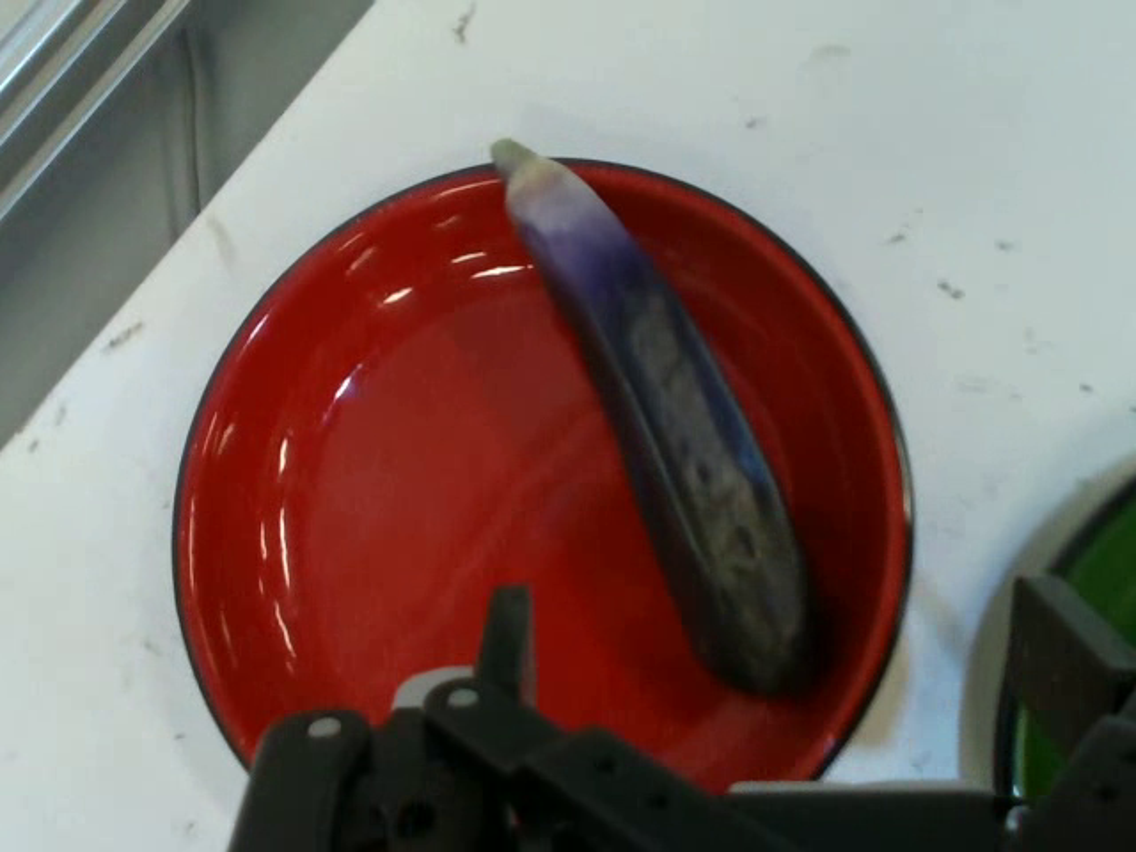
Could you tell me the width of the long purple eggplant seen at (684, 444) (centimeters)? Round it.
4
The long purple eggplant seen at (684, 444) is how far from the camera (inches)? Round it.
13
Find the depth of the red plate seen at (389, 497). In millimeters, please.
390
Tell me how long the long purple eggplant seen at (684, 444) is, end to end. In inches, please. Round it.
7
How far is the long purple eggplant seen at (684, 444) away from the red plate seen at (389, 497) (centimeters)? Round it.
12
